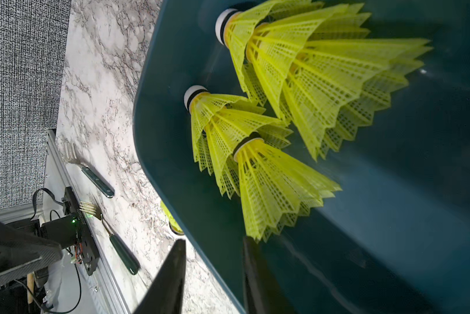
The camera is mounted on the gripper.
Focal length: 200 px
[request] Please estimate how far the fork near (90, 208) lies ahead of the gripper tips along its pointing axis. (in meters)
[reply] The fork near (90, 208): 0.235 meters.
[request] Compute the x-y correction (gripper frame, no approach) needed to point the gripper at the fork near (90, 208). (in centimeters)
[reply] Go 25.2 centimeters left and 20.5 centimeters down.
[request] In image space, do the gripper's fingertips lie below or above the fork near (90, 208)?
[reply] In the image, the gripper's fingertips are below the fork near (90, 208).
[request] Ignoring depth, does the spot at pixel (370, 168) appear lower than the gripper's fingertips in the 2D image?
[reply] No.
